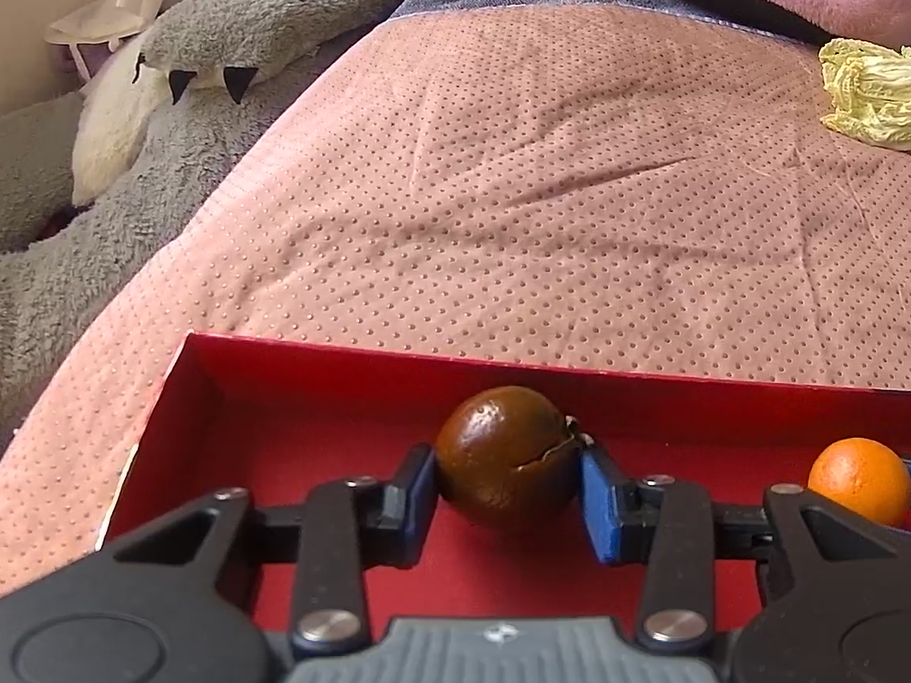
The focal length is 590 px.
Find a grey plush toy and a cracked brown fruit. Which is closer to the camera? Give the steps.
Grey plush toy: at (97, 165), depth ≈ 61.8 cm
Cracked brown fruit: at (499, 455), depth ≈ 14.2 cm
Comparison: 14.2 < 61.8
Answer: cracked brown fruit
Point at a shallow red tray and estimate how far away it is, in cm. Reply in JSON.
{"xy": [654, 384], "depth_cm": 17.7}
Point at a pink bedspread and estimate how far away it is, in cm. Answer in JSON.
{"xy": [535, 181], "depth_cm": 27.4}
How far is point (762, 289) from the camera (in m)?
0.25
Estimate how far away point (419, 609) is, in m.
0.15
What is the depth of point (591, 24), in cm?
38.8
